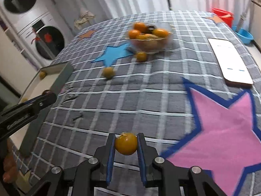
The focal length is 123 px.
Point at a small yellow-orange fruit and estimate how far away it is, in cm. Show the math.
Location: (126, 144)
Opposite edges: (125, 155), (126, 132)
Apparent size = sqrt((126 - 125)**2 + (155 - 132)**2) = 23 px
Actual size ~ 2.1 cm
Depth = focal length * actual size / apparent size = 123 * 2.1 / 23 = 11.2 cm
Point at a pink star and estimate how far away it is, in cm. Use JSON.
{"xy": [226, 126], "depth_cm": 13.2}
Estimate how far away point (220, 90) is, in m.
0.16
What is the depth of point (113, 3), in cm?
118.7
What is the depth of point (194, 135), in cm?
14.6
